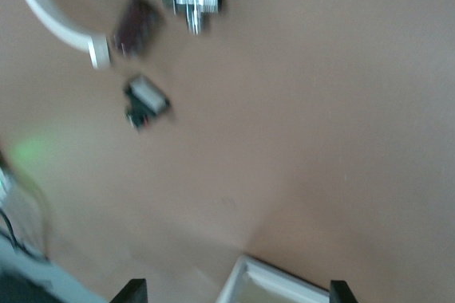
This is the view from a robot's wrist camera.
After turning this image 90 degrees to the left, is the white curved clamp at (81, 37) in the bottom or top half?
Bottom
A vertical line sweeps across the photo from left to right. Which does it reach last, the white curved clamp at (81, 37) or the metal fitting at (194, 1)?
The metal fitting
